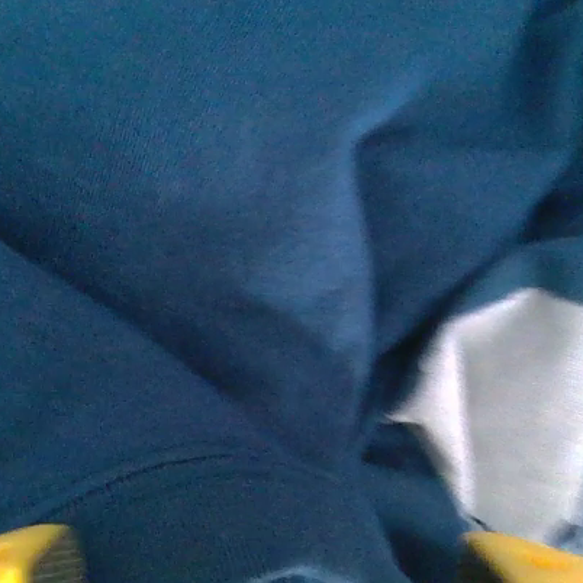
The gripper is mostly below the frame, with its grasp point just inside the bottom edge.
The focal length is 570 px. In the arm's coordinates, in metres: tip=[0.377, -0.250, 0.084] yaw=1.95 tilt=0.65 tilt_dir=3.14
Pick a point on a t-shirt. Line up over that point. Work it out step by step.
T-shirt: pixel (170, 215)
Where the gripper would land: (258, 552)
Offset right in the image ≈ -0.015 m
Offset up in the image ≈ 0.065 m
Image right, in the arm's axes = (cos(yaw), sin(yaw)) = (cos(1.95), sin(1.95)) = (-0.370, 0.929)
Image up, in the arm's axes = (-sin(yaw), cos(yaw)) = (-0.929, -0.370)
Move = offset right × image right + offset up × image up = -0.015 × (-0.370, 0.929) + 0.065 × (-0.929, -0.370) = (-0.055, -0.038) m
Target = tip + move = (0.377, -0.250) + (-0.055, -0.038) = (0.322, -0.288) m
Distance to move = √((-0.055)² + (-0.038)²) = 0.067 m
Lined up before the move (within 0.02 m)? 0.067 ≥ 0.02, so no
